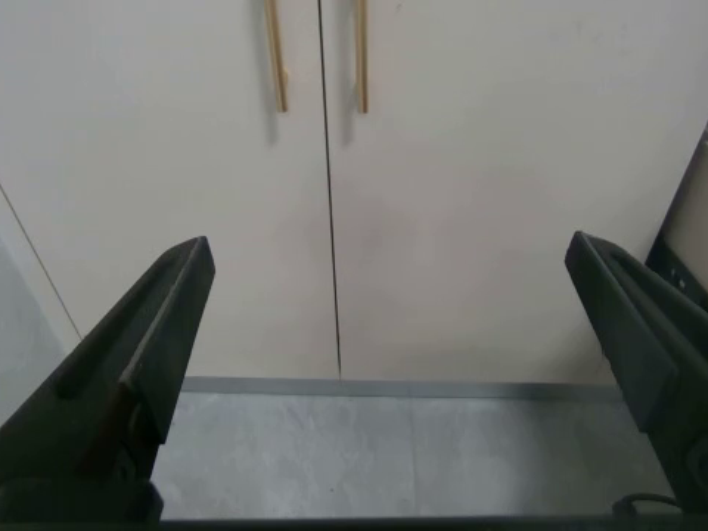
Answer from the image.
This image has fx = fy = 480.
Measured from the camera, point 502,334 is 70 cm away.
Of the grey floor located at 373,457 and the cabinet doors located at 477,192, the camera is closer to the cabinet doors.
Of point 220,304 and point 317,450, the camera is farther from point 317,450.
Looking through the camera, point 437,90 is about 49 cm away.
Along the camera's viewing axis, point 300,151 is 54 cm out.
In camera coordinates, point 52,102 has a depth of 52 cm.
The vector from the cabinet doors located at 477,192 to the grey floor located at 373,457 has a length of 47 cm.
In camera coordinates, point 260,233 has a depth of 61 cm.
